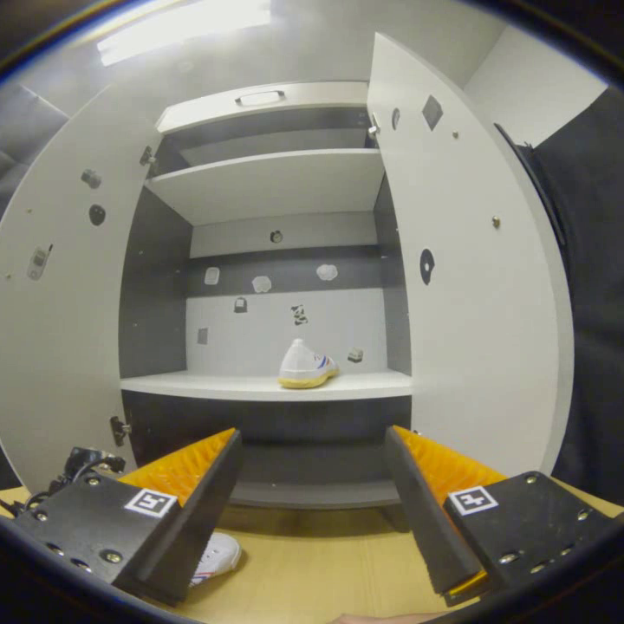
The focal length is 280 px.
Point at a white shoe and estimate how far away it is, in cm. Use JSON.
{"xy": [309, 367], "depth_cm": 38.2}
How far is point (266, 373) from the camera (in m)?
0.66
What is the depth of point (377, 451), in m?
0.50
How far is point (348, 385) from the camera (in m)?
0.40
